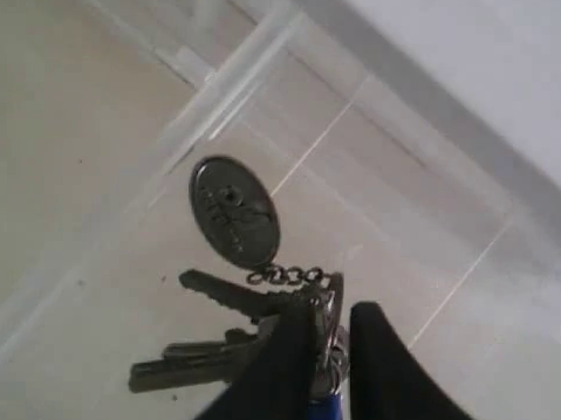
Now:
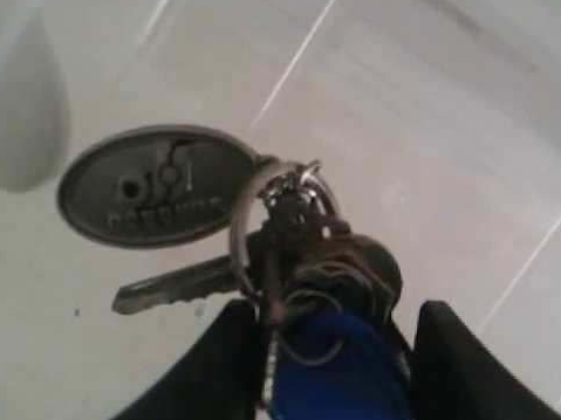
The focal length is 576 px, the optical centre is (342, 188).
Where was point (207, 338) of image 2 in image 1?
on the gripper
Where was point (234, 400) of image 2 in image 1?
on the gripper
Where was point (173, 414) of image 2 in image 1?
on the gripper
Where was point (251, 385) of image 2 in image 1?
on the gripper
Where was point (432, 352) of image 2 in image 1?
on the gripper
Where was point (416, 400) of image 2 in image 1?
on the gripper
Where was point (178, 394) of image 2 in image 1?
on the gripper
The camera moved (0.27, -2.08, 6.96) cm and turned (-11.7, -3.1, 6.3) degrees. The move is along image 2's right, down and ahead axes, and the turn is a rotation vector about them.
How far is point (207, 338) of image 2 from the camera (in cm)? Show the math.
In image 1: it moves with the camera, so can't triangulate
Estimated depth ≈ 9.8 cm
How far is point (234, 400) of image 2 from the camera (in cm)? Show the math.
In image 1: it moves with the camera, so can't triangulate
Estimated depth ≈ 9.7 cm
